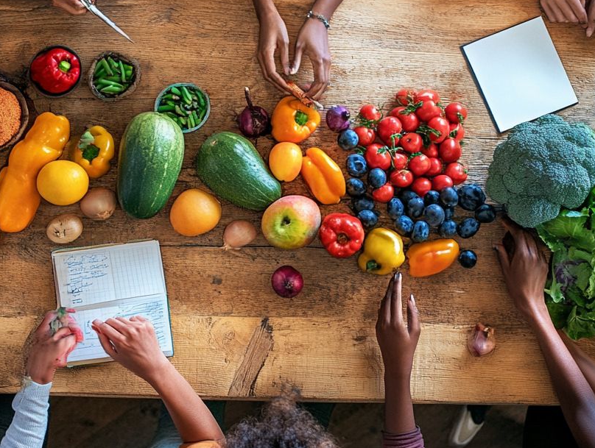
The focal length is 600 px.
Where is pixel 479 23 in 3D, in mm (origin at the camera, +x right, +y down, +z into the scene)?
(531, -587, 1745)

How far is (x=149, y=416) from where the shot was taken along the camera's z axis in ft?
7.75

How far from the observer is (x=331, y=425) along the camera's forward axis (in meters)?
2.39

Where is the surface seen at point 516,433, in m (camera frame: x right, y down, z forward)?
(0.84, 0.80, 2.42)

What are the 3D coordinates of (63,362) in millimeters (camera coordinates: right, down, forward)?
(-603, 355, 1557)

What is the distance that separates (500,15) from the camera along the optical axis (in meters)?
1.75

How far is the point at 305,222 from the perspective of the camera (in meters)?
1.60

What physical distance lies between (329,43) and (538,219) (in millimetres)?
751

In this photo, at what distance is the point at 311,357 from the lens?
1.66 meters

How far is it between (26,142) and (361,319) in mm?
1041

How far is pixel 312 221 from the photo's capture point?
1.62 m

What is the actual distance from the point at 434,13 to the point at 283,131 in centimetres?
57

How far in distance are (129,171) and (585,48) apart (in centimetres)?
135

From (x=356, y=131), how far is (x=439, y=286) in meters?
0.49

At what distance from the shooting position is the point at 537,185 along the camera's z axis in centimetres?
153

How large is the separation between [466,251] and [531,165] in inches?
11.6

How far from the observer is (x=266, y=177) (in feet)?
5.32

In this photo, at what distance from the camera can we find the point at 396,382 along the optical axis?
5.28 ft
